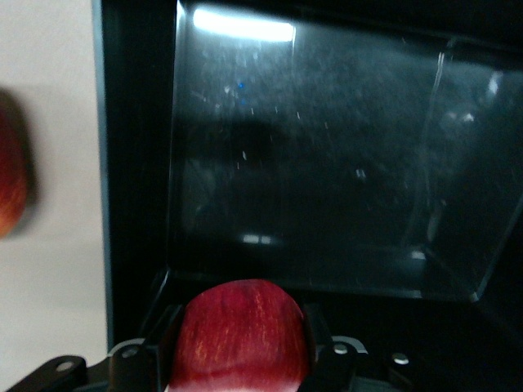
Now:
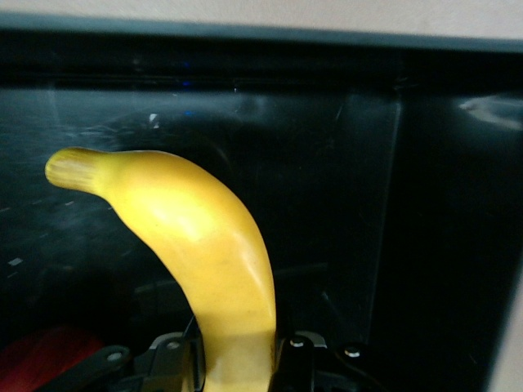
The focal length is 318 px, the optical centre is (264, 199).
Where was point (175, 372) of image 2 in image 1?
on the gripper
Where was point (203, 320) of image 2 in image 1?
moved
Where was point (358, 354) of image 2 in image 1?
on the gripper
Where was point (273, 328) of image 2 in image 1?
moved
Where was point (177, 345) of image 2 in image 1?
on the gripper
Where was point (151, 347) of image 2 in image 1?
on the gripper
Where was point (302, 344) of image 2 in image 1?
on the gripper
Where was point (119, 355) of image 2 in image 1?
on the gripper
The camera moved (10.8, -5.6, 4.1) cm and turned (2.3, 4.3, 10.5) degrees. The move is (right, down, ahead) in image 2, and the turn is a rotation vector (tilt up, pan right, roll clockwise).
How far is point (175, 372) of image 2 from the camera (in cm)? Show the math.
Same point in image 1: it moves with the camera, so can't triangulate
Estimated depth: about 9.7 cm
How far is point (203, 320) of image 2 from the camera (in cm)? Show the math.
Same point in image 1: it moved, so can't triangulate
Estimated depth: about 12.5 cm
